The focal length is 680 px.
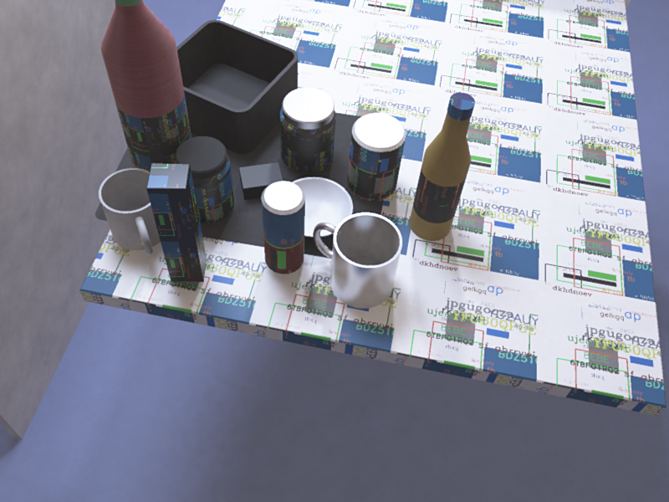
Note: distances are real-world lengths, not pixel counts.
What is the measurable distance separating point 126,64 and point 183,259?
0.244 metres

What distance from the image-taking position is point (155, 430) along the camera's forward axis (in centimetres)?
147.0

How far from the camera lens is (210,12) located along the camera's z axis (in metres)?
2.358

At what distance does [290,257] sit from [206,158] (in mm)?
169

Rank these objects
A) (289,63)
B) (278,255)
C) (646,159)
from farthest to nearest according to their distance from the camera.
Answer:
(646,159), (289,63), (278,255)

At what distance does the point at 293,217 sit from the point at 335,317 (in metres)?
0.150

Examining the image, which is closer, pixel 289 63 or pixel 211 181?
pixel 211 181

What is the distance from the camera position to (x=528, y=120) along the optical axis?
3.654ft

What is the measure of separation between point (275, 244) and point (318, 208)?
0.463 ft

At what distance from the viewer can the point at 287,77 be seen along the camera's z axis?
3.407 feet

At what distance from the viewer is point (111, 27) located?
0.780 m

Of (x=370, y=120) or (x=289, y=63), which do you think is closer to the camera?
(x=370, y=120)

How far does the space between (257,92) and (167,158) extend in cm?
26.1

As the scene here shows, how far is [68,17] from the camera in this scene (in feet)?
4.306

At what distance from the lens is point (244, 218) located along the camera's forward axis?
96.3cm

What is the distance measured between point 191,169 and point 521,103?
583 millimetres

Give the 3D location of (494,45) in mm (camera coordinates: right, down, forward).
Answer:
(290, -372, 1228)

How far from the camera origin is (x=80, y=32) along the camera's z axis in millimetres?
1367

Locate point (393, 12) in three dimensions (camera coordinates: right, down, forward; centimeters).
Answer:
(11.1, -44.8, 127.3)

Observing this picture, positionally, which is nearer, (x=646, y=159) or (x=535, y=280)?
(x=535, y=280)

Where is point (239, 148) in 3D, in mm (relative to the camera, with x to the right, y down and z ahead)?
(-144, -155, 1028)

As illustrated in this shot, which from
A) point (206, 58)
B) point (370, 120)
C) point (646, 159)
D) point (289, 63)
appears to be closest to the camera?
point (370, 120)

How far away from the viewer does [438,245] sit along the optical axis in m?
0.952
